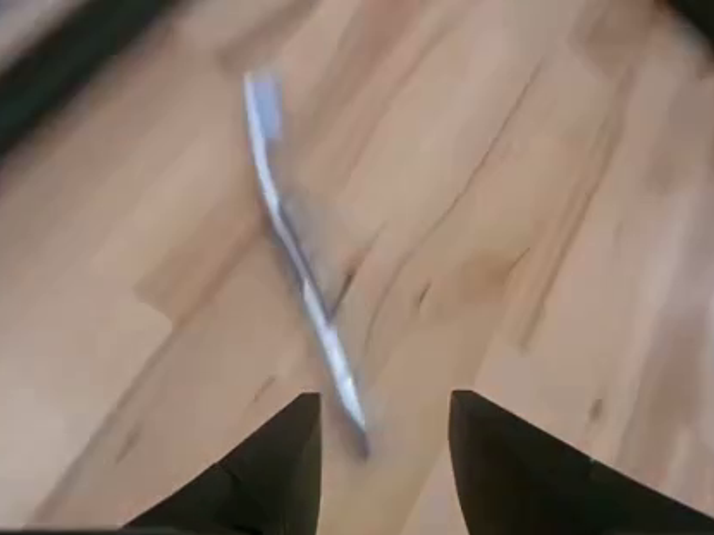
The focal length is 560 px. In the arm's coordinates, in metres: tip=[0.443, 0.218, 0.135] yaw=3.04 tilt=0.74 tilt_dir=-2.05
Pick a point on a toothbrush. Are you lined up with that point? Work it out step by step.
Toothbrush: pixel (300, 258)
Where the gripper would land if lowered straight down: (260, 462)
Gap right in the image ≈ 0.014 m
Gap up in the image ≈ 0.093 m
Image right, in the arm's axes = (cos(yaw), sin(yaw)) = (cos(3.04), sin(3.04)) = (-0.995, 0.101)
Image up, in the arm's axes = (-sin(yaw), cos(yaw)) = (-0.101, -0.995)
Move = gap right × image right + gap up × image up = 0.014 × (-0.995, 0.101) + 0.093 × (-0.101, -0.995) = (-0.023, -0.091) m
Goal = tip + move = (0.443, 0.218) + (-0.023, -0.091) = (0.420, 0.127) m
Length of the move = √((-0.023)² + (-0.091)²) = 0.094 m
Lined up (within 0.02 m)? 0.094 ≥ 0.02, so no
